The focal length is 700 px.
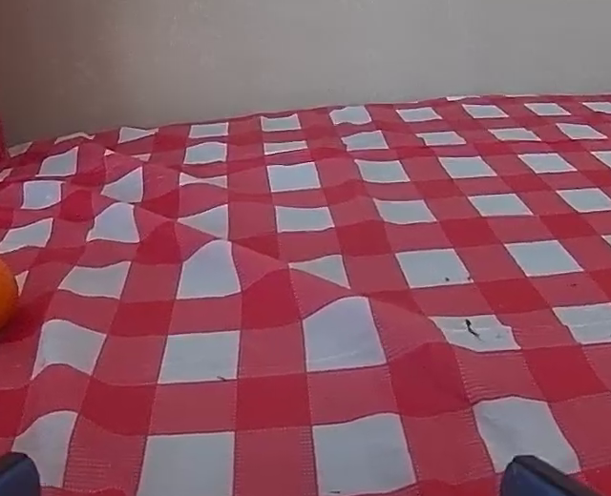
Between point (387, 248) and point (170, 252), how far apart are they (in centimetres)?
10.9

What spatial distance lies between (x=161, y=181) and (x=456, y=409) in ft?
0.86

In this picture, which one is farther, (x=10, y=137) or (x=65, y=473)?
(x=10, y=137)

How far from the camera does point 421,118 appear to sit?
55.0 centimetres

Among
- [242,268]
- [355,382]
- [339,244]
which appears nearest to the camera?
[355,382]

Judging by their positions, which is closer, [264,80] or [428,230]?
[428,230]

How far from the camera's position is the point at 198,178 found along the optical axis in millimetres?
434

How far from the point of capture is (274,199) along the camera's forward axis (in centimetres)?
41.0

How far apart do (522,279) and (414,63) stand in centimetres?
33.4

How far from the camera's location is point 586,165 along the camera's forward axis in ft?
1.47

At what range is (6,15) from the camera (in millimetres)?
544

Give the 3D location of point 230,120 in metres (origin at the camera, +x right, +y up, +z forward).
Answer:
(-0.060, 0.103, 0.565)

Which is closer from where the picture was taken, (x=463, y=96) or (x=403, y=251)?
(x=403, y=251)

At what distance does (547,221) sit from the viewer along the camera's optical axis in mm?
373

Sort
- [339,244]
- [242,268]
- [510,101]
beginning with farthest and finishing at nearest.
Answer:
[510,101]
[339,244]
[242,268]

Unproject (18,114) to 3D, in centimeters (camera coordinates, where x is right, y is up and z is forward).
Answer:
(-24.9, 11.9, 57.9)

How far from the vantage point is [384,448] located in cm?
22.3

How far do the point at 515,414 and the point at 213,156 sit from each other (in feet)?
1.03

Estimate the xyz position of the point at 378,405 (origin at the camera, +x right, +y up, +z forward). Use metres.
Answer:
(0.025, -0.054, 0.242)

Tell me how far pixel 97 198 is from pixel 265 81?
0.23 m

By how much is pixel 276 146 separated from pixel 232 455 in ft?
1.01

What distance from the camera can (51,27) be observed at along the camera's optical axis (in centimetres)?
55.4

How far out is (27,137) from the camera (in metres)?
0.59
